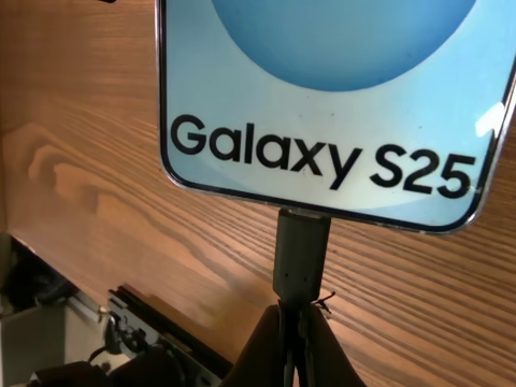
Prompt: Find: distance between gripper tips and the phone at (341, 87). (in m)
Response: About 0.063 m.

